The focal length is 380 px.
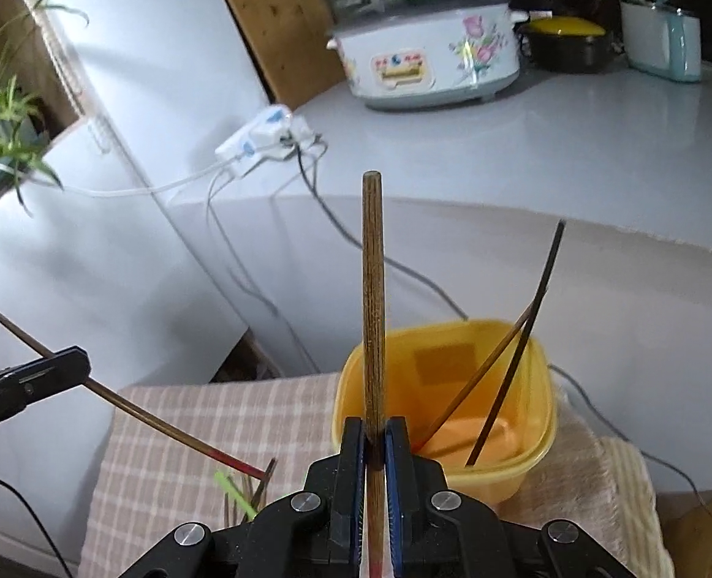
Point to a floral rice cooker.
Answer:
(425,56)

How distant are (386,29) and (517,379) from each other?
407mm

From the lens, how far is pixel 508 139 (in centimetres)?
34.2

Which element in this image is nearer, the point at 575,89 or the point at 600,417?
the point at 600,417

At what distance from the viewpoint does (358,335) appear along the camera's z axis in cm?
53.1

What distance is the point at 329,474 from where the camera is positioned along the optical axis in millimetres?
83

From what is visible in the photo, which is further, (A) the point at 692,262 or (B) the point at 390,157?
(B) the point at 390,157

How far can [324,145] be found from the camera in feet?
1.530

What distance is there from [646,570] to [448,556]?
289 millimetres

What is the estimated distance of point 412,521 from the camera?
66mm

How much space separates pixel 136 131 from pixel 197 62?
0.538ft

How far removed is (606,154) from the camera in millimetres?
280

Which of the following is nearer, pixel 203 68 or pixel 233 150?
pixel 233 150

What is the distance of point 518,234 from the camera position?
10.76 inches

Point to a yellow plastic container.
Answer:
[535,433]

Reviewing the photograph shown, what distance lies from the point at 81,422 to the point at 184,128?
0.493 m

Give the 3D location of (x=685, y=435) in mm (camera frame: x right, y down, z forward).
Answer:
(392, 162, 294)

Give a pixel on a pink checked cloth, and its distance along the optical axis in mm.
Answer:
(168, 463), 403 mm

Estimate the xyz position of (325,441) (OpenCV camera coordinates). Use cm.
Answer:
(-3.3, 15.7, 36.9)

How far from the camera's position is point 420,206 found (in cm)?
30.6
